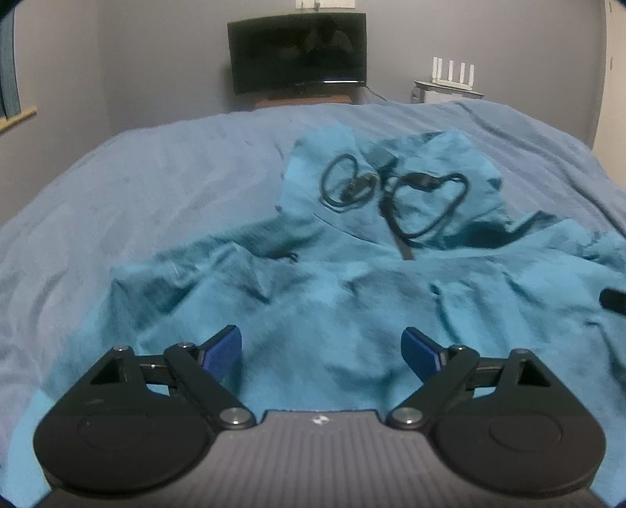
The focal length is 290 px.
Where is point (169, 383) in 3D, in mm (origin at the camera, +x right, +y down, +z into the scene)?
(-53, 43, 85)

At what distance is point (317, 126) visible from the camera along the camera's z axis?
2.093 feet

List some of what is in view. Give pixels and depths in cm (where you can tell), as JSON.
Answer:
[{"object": "blue bed cover", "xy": [157, 176], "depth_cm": 46.5}, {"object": "teal hooded jacket", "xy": [352, 305]}, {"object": "monitor", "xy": [297, 53], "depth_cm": 130.8}]

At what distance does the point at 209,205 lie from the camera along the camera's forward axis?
14.88 inches

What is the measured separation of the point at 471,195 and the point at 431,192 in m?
0.050

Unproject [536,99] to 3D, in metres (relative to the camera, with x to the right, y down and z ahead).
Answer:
(1.559, -1.158, 1.437)

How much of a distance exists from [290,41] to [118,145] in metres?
1.113

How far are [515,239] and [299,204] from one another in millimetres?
275

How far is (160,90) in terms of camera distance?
4.808ft

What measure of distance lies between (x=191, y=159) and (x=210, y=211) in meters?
0.228

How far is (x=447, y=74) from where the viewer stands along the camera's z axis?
1442 millimetres

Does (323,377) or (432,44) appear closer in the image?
(323,377)

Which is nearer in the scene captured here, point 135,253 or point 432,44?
point 135,253

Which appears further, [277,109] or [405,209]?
[277,109]

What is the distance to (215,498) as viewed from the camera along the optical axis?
3.5cm

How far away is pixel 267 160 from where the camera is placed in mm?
493

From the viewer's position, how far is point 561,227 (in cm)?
31.7

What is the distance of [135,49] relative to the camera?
49.03 inches
